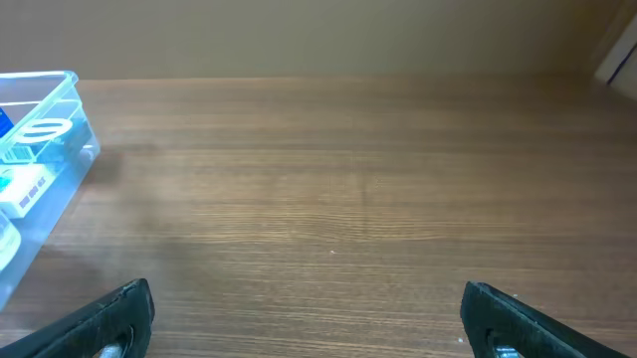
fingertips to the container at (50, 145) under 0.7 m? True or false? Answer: True
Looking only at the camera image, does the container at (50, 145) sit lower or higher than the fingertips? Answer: Higher
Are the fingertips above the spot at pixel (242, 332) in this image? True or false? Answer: True
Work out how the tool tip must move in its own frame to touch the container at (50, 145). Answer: Left by 0.262 m / down by 0.030 m / forward by 0.225 m
